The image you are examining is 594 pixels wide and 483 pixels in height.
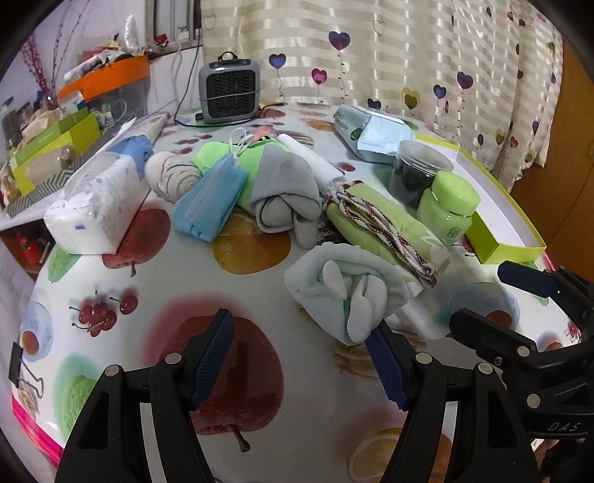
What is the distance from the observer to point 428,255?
0.150 m

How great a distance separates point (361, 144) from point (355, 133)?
0.041 meters

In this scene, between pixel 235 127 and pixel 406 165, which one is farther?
pixel 235 127

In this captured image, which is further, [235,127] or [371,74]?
[371,74]

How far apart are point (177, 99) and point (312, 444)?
0.811m

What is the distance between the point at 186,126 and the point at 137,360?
0.454 meters

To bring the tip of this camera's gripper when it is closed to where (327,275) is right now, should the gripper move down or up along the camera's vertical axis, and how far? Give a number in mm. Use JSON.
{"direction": "up", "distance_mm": 23}

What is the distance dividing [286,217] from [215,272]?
0.226ft

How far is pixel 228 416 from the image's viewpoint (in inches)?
4.06

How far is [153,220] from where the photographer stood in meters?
0.202

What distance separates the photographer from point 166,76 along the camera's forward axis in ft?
1.513

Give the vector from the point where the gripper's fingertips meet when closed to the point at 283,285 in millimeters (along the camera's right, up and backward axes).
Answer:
(-9, 11, -33)

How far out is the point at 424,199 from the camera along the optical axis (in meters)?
0.200

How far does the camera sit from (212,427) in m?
0.097

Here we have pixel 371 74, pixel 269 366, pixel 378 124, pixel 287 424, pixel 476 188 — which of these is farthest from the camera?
pixel 371 74

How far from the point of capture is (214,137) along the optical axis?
338 millimetres

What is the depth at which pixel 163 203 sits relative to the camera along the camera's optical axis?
0.720ft

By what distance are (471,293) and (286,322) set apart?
0.559 feet

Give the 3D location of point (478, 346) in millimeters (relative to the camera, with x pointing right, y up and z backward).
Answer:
(92, -47, -81)

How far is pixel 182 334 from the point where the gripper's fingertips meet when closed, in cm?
7.9

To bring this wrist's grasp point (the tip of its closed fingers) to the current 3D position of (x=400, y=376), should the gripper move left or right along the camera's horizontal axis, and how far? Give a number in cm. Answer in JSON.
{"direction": "right", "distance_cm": 3.7}

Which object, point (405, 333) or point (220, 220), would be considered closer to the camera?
point (405, 333)

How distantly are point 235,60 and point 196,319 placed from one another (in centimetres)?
43.6

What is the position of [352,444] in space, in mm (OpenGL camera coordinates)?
(32, -111, -94)

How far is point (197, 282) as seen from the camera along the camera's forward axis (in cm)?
16.0

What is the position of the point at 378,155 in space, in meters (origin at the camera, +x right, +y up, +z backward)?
(0.112, 0.133, -0.280)

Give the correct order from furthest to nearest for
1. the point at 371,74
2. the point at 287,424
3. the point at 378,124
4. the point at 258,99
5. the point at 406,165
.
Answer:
1. the point at 371,74
2. the point at 258,99
3. the point at 378,124
4. the point at 406,165
5. the point at 287,424
